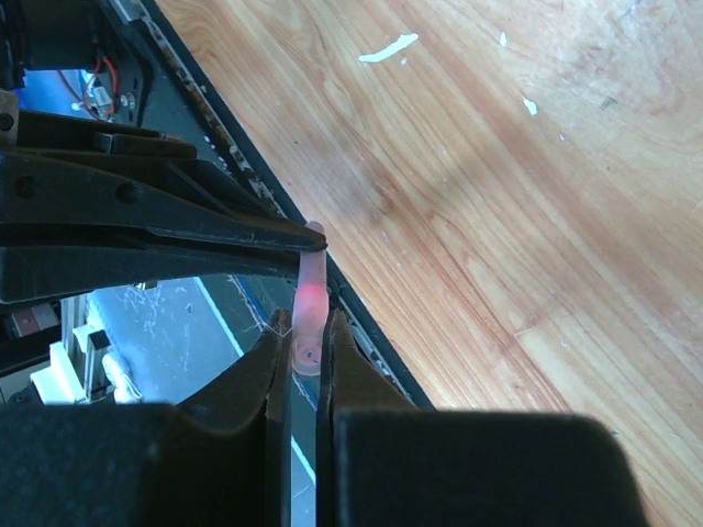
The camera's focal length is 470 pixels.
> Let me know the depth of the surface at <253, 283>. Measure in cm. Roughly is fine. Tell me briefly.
The surface at <253, 283> is at a depth of 35 centimeters.
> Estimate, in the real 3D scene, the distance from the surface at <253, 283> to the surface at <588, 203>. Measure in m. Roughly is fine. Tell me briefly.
The Euclidean distance from the surface at <253, 283> to the surface at <588, 203> measures 0.24 meters.
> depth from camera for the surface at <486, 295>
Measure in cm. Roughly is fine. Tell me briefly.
The distance from the camera to the surface at <486, 295> is 21 centimeters.
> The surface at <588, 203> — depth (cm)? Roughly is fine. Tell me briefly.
The camera is separated from the surface at <588, 203> by 17 centimeters.
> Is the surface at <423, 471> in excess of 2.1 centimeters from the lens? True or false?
True.
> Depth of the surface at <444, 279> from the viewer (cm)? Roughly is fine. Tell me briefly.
The distance between the lens and the surface at <444, 279> is 22 centimeters.
